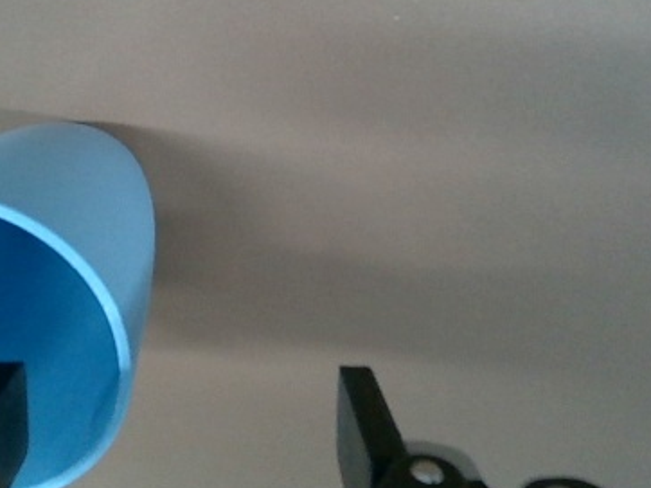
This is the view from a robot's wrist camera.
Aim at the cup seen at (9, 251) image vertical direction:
Up.
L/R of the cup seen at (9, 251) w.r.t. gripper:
Left.
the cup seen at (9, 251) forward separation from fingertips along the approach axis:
7.9 centimetres.
